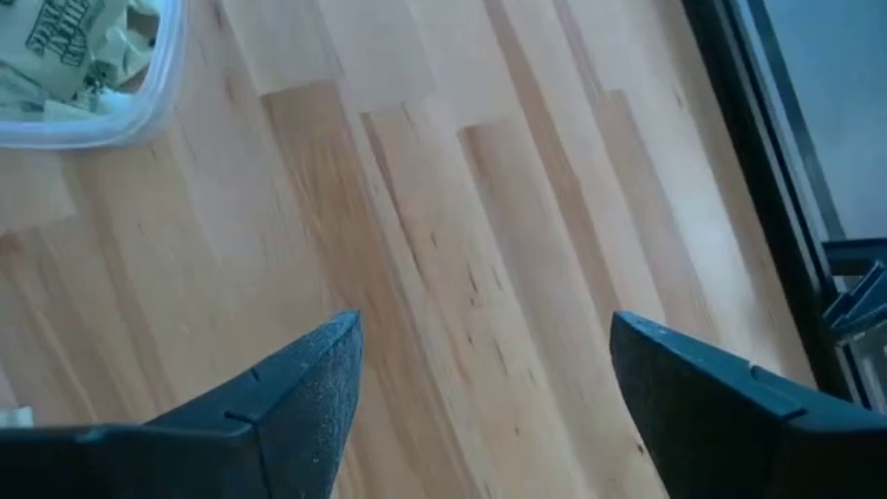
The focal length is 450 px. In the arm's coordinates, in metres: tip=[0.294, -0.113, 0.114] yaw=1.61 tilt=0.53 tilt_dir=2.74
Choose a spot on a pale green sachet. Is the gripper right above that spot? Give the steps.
Pale green sachet: at (53, 29)
Going straight down, the gripper lands at: (410, 315)
Error right in the image ≈ -0.147 m
Error up in the image ≈ 0.111 m
Image right, in the arm's axes = (cos(yaw), sin(yaw)) = (cos(1.61), sin(1.61)) = (-0.039, 0.999)
Image up, in the arm's axes = (-sin(yaw), cos(yaw)) = (-0.999, -0.039)
Move = error right × image right + error up × image up = -0.147 × (-0.039, 0.999) + 0.111 × (-0.999, -0.039) = (-0.105, -0.151) m
New position = tip + move = (0.294, -0.113) + (-0.105, -0.151) = (0.189, -0.264) m
Distance to move = √((-0.105)² + (-0.151)²) = 0.184 m
Lined up (within 0.02 m)? 0.184 ≥ 0.02, so no
